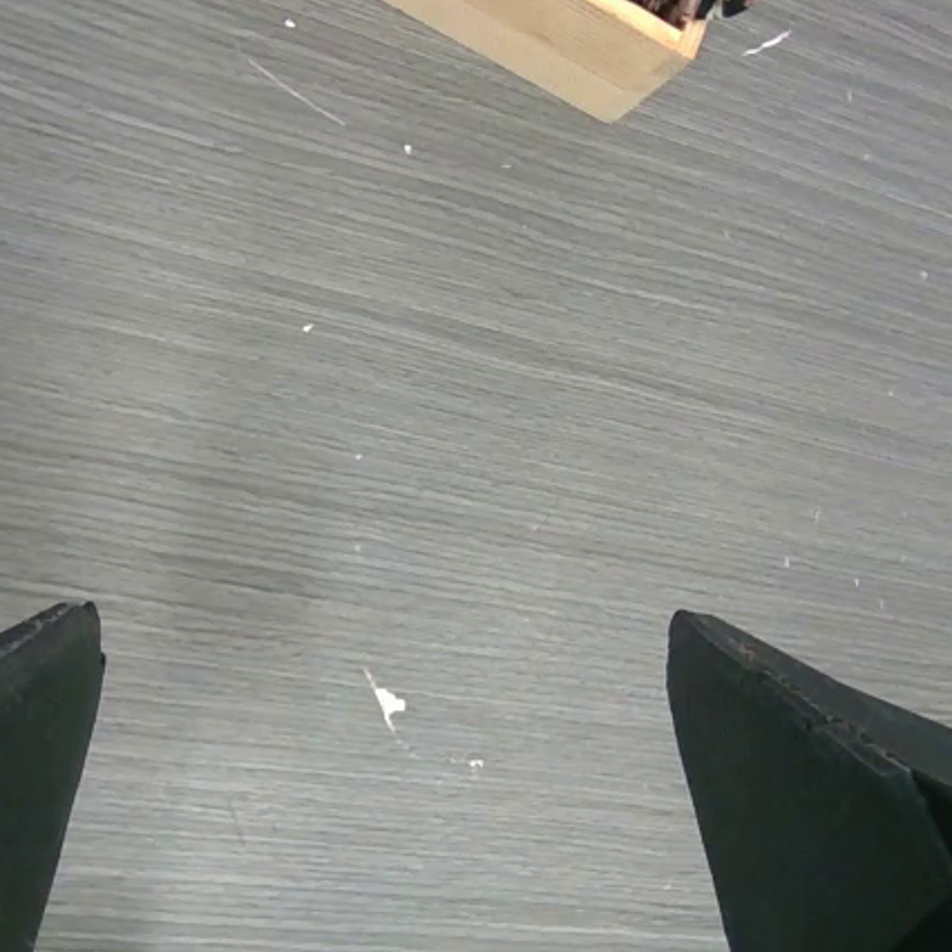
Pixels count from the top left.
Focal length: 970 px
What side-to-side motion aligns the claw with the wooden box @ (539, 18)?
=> right by 0.049 m
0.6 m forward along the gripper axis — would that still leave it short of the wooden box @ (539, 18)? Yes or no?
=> no
